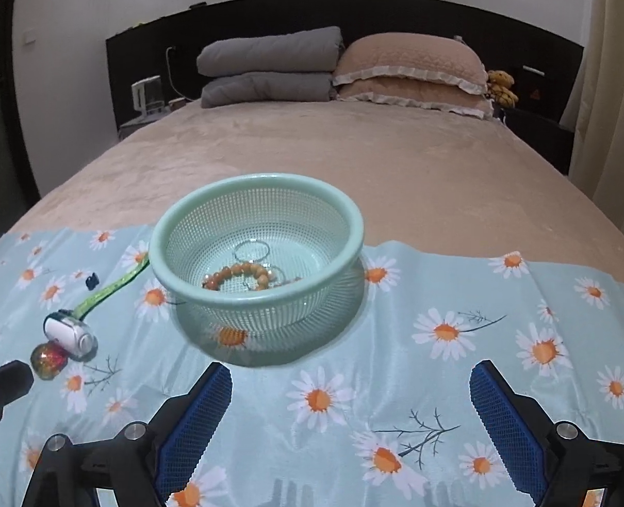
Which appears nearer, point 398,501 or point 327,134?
point 398,501

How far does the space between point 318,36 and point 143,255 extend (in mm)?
1225

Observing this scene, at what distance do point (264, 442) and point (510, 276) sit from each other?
313mm

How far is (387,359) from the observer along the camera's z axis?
256mm

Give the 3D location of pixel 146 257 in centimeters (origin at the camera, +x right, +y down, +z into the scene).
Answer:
(-21.4, 0.1, 36.9)

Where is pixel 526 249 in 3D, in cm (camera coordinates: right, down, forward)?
(29.7, -1.0, 37.0)

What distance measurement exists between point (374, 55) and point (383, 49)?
0.170 feet

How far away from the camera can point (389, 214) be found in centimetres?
44.5

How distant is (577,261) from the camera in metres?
0.349

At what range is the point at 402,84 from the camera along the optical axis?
46.24 inches

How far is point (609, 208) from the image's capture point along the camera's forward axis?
0.892m

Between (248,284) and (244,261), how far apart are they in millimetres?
37

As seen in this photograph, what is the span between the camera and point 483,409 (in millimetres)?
88

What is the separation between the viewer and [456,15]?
3.847 ft

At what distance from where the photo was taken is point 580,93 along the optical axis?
3.489ft

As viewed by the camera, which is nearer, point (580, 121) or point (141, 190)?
point (141, 190)

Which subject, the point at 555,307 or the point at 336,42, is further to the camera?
the point at 336,42

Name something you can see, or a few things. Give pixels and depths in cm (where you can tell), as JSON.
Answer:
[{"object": "green strap", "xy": [113, 287], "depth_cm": 33.2}, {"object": "mint-green mesh basket", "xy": [343, 217]}, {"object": "iridescent ball", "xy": [49, 360]}, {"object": "orange bead bracelet", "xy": [237, 270]}]
